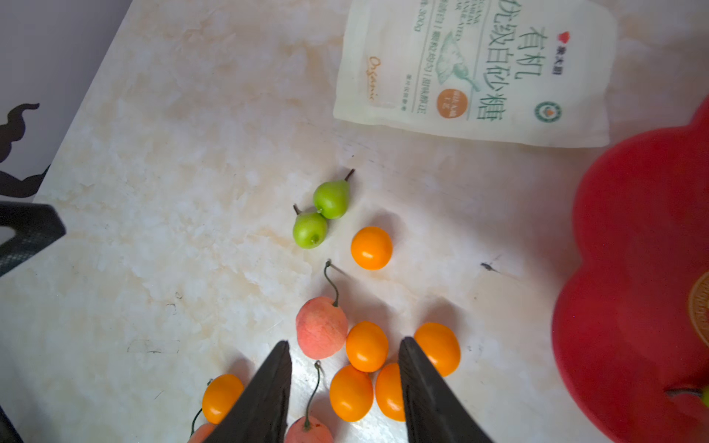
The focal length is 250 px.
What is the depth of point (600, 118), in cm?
17.9
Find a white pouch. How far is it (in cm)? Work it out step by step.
Location: (478, 69)
Edge pixels: (342, 56), (609, 76)
Span in the image = sqrt((609 - 342)**2 + (76 - 56)**2) = 268 px
Actual span ~ 20.3 cm
Distance = focal length * actual span / span in the image = 250 * 20.3 / 268 = 18.9 cm
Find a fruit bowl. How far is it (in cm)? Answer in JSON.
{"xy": [631, 319], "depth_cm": 16.4}
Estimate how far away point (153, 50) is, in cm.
32.5
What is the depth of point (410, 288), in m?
0.204
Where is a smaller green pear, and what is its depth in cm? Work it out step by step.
Location: (331, 197)
Edge pixels: (315, 189), (349, 195)
Span in the image = sqrt((349 - 315)**2 + (195 - 189)**2) = 35 px
Actual span ~ 2.8 cm
Distance = focal length * actual span / span in the image = 250 * 2.8 / 35 = 20.0 cm
